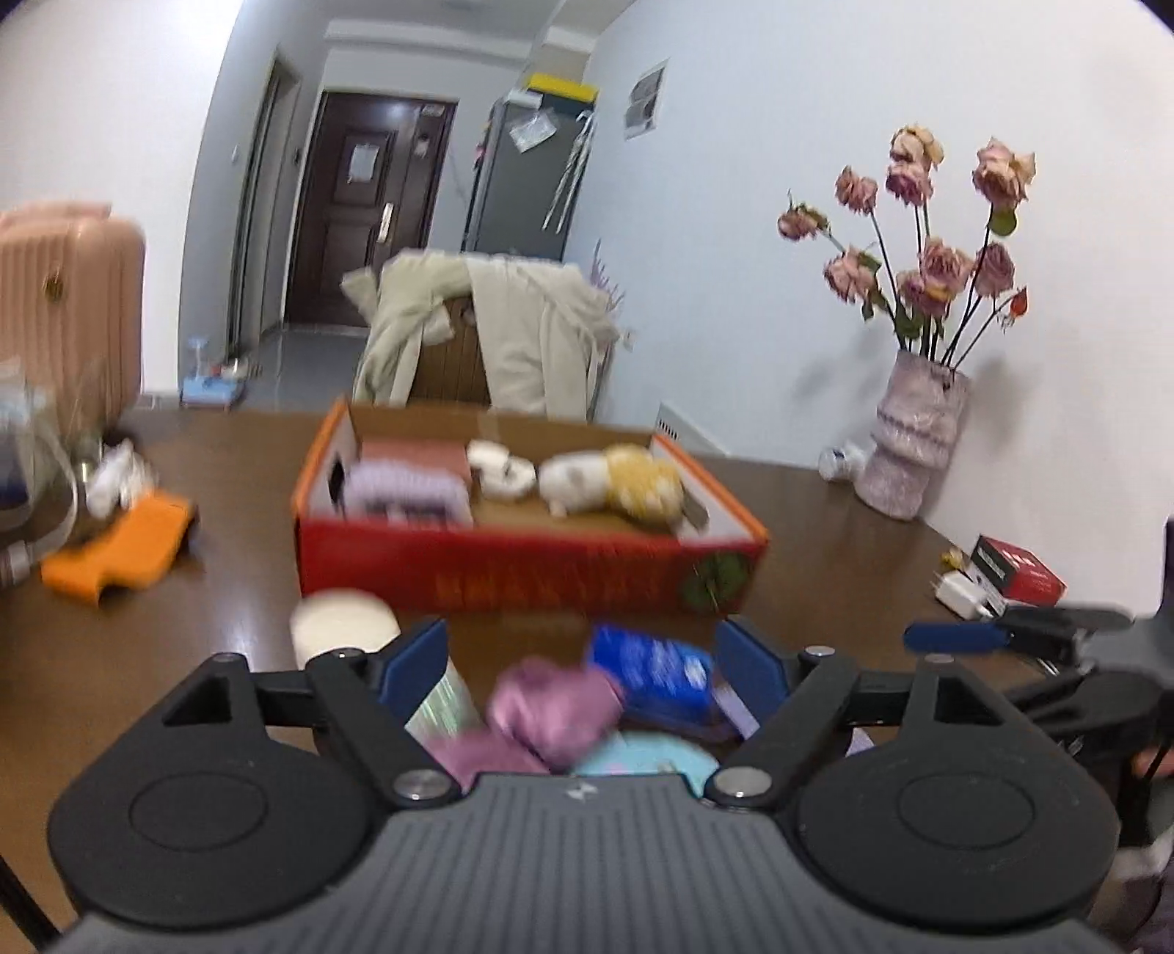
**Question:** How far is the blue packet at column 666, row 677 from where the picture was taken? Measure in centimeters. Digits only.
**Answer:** 30.1

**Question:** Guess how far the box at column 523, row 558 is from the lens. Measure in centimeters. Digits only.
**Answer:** 33.6

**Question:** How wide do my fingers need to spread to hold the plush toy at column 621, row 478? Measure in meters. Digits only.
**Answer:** 0.063

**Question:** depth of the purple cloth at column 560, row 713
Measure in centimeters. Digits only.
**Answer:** 23.3

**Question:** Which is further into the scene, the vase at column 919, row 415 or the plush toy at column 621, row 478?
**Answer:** vase

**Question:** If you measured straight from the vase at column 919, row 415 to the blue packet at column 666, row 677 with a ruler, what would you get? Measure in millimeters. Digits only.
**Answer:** 595

